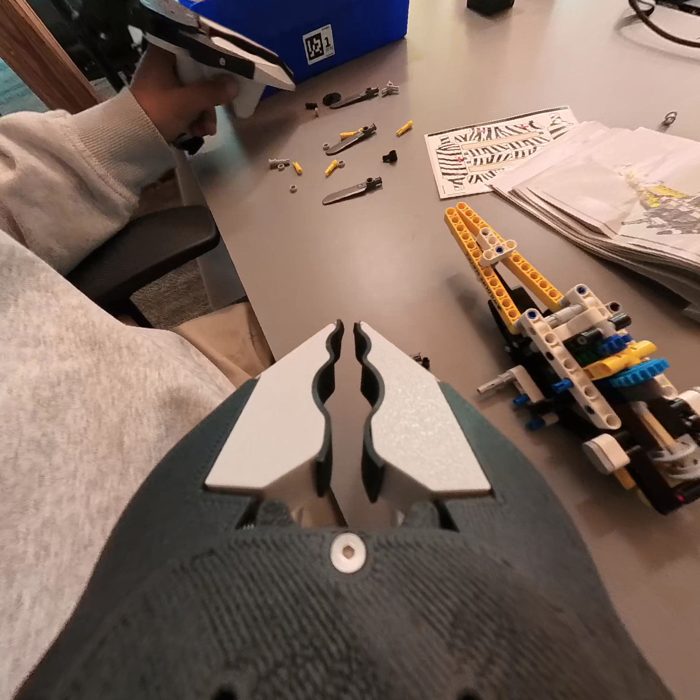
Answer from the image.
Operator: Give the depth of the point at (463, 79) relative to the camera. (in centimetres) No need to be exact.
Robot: The camera is 35 cm from the point at (463, 79).
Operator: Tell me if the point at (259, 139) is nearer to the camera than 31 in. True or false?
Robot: True
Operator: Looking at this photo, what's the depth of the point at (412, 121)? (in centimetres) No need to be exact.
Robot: Close to 33 cm.
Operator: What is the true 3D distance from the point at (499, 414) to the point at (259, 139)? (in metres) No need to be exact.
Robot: Just about 0.42 m.
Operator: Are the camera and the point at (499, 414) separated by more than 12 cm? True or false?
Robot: True
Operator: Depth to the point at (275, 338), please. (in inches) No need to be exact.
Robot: 10 in.
